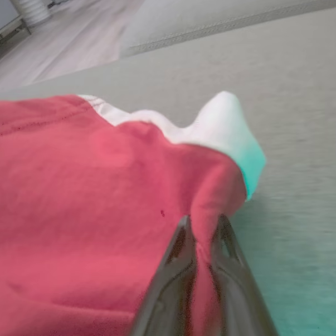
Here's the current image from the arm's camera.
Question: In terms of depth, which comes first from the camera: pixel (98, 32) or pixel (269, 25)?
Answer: pixel (269, 25)

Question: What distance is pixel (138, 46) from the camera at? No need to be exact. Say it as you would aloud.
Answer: fifty-one centimetres

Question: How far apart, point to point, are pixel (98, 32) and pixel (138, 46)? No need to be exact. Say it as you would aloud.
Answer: one hundred seventy-five centimetres

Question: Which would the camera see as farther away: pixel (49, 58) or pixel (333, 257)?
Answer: pixel (49, 58)

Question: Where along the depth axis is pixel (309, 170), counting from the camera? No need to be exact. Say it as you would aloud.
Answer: twelve centimetres

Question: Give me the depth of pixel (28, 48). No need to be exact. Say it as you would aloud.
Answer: two hundred forty-three centimetres

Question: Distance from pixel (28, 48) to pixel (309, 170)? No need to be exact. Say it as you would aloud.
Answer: two hundred seventy-five centimetres

